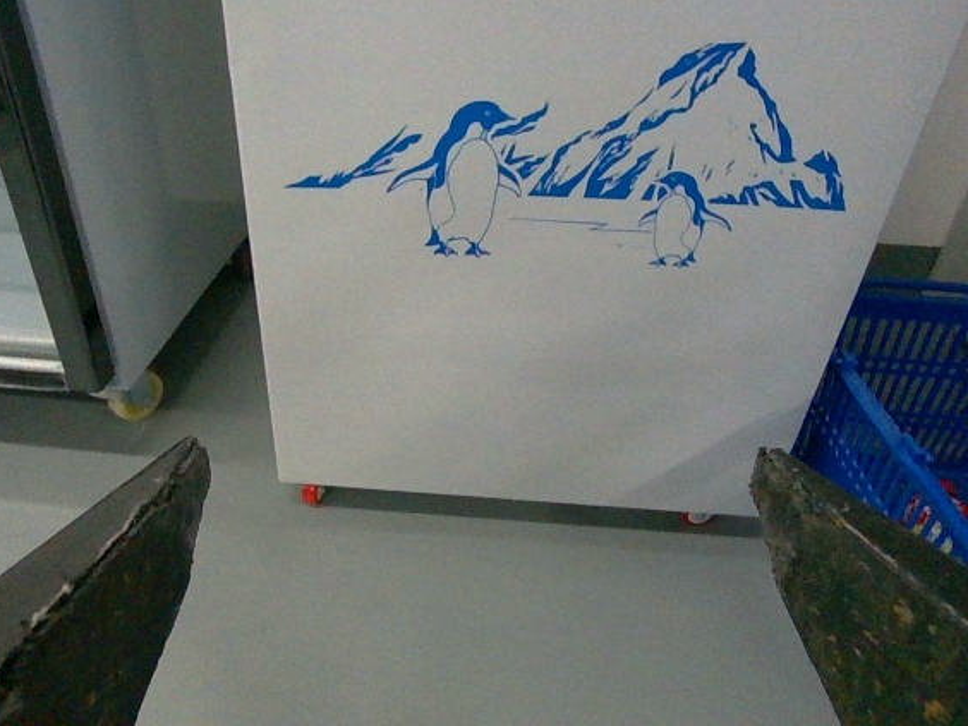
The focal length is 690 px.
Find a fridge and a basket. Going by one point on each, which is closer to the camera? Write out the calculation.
Fridge: at (577, 155), depth ≈ 52.0 cm
Basket: at (886, 424), depth ≈ 58.7 cm
Depths: 52.0 < 58.7
Answer: fridge
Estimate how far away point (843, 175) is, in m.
0.51
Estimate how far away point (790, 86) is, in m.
0.48
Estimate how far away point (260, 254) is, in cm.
58.7
